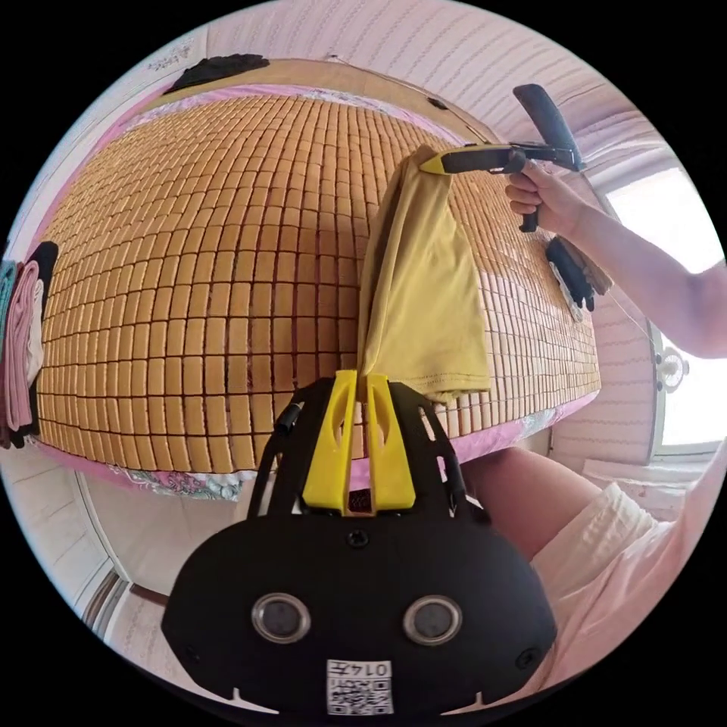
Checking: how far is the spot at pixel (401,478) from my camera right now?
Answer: 2.6 in
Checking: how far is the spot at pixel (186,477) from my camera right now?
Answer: 6.3 in
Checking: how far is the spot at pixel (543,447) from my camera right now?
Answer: 52.3 in
